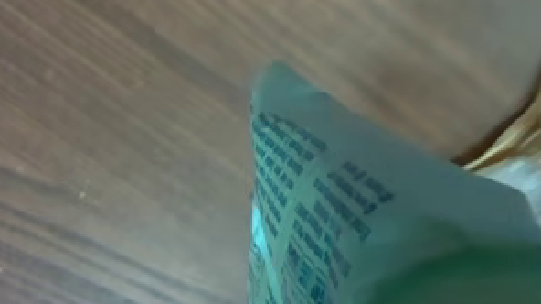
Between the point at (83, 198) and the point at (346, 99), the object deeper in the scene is the point at (83, 198).
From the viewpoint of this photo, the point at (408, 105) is 263 mm away.
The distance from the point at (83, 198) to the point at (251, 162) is 88 mm.
